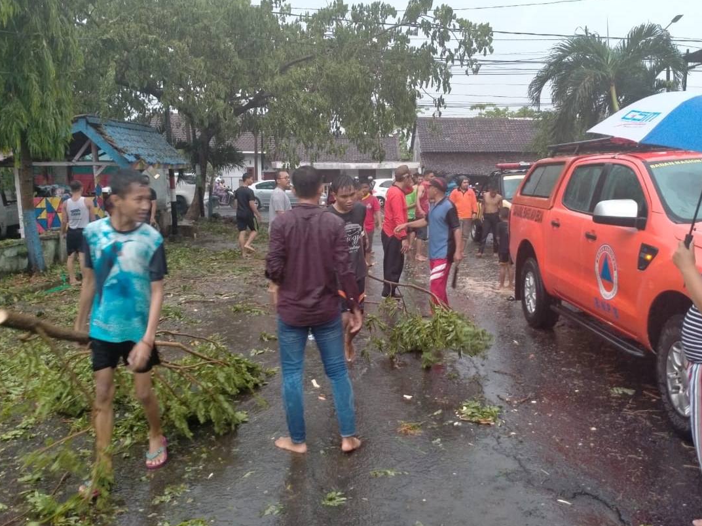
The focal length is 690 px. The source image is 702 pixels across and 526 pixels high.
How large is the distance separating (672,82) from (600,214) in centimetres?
1707

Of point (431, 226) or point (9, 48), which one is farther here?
point (9, 48)

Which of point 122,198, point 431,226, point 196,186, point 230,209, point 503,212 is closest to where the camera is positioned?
point 122,198

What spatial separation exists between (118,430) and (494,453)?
104 inches

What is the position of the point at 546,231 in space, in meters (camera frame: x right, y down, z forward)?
(2.09, -0.34, 7.34)

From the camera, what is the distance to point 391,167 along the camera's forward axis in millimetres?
50329

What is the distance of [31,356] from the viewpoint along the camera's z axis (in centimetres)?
464

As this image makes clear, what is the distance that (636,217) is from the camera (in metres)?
5.23

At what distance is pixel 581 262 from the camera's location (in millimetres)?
6344

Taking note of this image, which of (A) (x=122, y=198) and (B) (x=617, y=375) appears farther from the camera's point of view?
(B) (x=617, y=375)

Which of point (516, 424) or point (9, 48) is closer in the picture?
point (516, 424)

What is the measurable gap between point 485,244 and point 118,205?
15.1 metres

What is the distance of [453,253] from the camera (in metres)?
7.66

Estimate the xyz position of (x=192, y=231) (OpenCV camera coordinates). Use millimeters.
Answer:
(-4716, -943, 20656)

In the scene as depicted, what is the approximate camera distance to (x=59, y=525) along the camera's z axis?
3.75 metres

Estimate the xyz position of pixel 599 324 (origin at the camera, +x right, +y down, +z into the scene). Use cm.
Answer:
(239, 60, 657)

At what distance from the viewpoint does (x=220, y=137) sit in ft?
77.9

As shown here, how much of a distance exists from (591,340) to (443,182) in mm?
2380

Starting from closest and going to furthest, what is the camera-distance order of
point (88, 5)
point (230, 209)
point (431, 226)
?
point (431, 226) → point (88, 5) → point (230, 209)

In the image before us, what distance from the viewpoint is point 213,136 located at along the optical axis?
997 inches

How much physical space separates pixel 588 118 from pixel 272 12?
32.7 feet

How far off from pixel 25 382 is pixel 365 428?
2352 millimetres

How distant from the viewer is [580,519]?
12.0 feet
